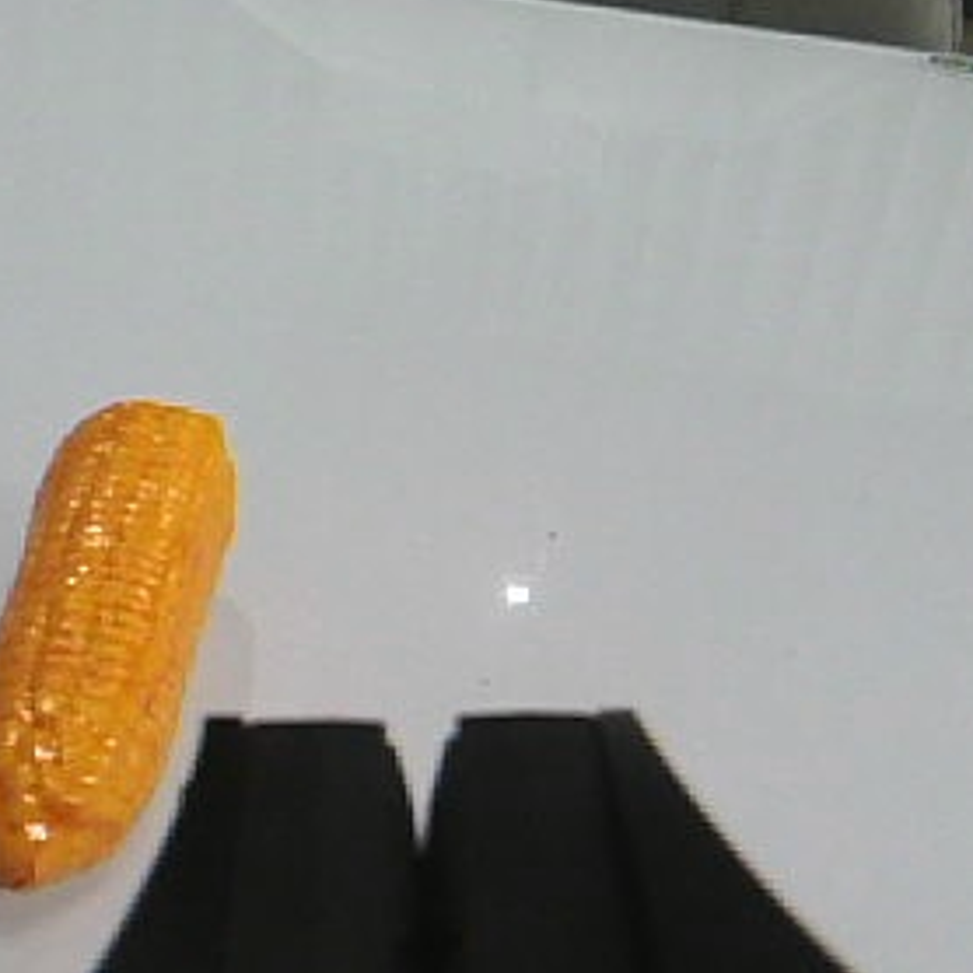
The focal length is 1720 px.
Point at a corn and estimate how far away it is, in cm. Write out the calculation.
Location: (75, 708)
Opposite edges: (2, 617), (186, 675)
Apparent size = √((186 - 2)² + (675 - 617)²) = 193 px
Actual size ≈ 3.8 cm
Distance from the camera = focal length × actual size / apparent size = 1720 × 3.8 / 193 = 33.9 cm
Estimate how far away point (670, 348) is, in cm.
55.6
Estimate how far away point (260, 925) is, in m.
0.09
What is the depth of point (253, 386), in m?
0.51
